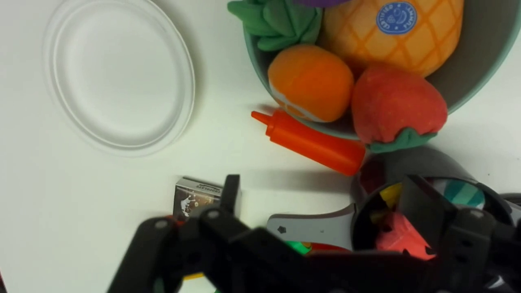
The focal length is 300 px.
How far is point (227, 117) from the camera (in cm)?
32.2
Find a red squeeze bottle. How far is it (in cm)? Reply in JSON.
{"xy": [317, 143], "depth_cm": 27.9}
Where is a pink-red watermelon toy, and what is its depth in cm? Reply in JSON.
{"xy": [397, 231], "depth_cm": 26.6}
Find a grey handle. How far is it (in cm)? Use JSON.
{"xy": [314, 228], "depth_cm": 25.9}
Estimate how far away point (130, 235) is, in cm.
40.4
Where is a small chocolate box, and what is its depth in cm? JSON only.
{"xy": [191, 201], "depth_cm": 34.3}
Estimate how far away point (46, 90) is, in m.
0.356
